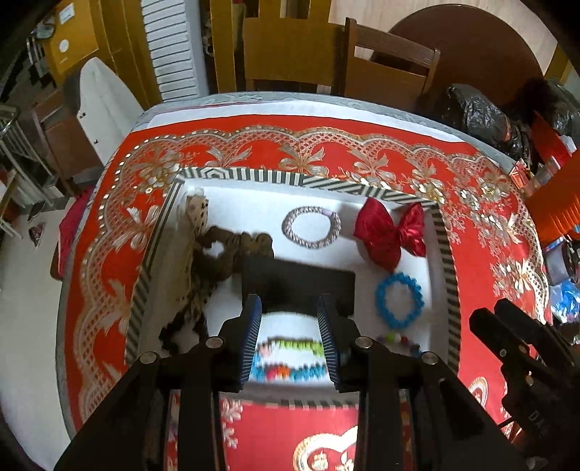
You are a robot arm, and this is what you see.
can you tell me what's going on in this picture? a black robot gripper hovers over a white tray holding hair accessories and beaded bracelets, set on a table with a red and white patterned tablecloth.
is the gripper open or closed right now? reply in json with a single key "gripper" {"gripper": "open"}
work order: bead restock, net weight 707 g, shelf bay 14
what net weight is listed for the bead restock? 707 g
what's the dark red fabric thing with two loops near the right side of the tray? a bow
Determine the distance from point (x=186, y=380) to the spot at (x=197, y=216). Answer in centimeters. approx 18.3 centimeters
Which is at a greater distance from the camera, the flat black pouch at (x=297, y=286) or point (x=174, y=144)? Point (x=174, y=144), it's more distant.
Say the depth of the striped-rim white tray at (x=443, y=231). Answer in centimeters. It's 22.8 centimeters away.
